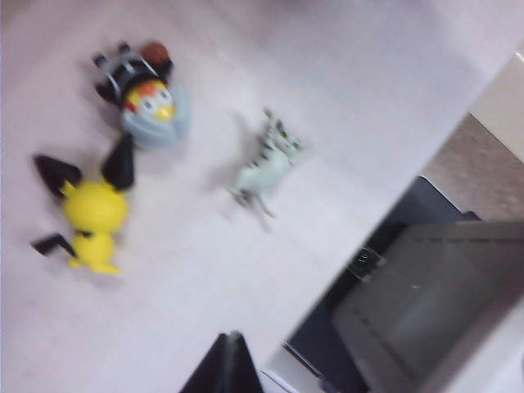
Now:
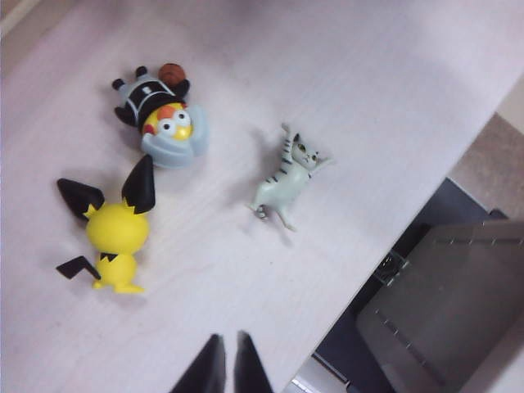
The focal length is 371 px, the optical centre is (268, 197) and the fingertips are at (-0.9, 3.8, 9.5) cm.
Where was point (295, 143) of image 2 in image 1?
[276, 129]
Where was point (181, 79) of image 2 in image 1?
[164, 59]
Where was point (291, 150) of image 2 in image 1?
[273, 136]
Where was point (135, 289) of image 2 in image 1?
[112, 269]
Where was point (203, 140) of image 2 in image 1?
[185, 121]
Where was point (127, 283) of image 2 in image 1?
[104, 263]
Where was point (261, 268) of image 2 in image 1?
[239, 254]
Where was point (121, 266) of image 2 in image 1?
[98, 245]
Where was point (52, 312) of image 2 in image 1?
[25, 289]
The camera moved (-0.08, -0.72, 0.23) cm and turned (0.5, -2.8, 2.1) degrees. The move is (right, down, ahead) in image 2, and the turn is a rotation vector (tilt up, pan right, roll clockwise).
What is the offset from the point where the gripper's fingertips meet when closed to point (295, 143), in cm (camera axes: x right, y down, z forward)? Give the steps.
In image 1: (276, 129)
Lens distortion: small
Without the rotation = (276, 129) rotated by (-0.5, 2.8, -2.1) degrees = (292, 132)
Shift in y = 132 - 143 = -11 px
Pixels from centre = 132 - 197 = -65 px
Depth = (focal length · move down - pixels from centre · move ahead) / shift = (371 · (-0.72) - (-65) · 0.23) / (-11) = (-267.12 - (-14.95)) / (-11) = -252.17 / (-11) = 22.9 cm
Right of the camera = (x - centre x) · depth / focal length = (295 - 268) · 22.9 / 371 = 1.7 cm
Down from the camera = (y - centre y) · depth / focal length = (143 - 197) · 22.9 / 371 = -3.3 cm
Offset = (right, down, depth) - fingertips = (1.7, -3.3, 22.9) - (-0.9, 3.8, 9.5) = (2.6, -7.1, 13.4) cm
If I closed now, would that point be between the fingertips? no
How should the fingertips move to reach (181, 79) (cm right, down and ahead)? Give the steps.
In image 1: (164, 59)
Lens distortion: small
Without the rotation = (164, 59) rotated by (-0.5, 2.8, -2.1) degrees = (179, 68)
Shift in y = 68 - 79 = -11 px
Pixels from centre = 68 - 197 = -129 px
Depth = (focal length · move down - pixels from centre · move ahead) / shift = (371 · (-0.72) - (-129) · 0.23) / (-11) = (-267.12 - (-29.67)) / (-11) = -237.45 / (-11) = 21.6 cm
Right of the camera = (x - centre x) · depth / focal length = (181 - 268) · 21.6 / 371 = -5.1 cm
Down from the camera = (y - centre y) · depth / focal length = (79 - 197) · 21.6 / 371 = -6.9 cm
Offset = (right, down, depth) - fingertips = (-5.1, -6.9, 21.6) - (-0.9, 3.8, 9.5) = (-4.2, -10.7, 12.1) cm
If I closed now, would that point be between the fingertips? no
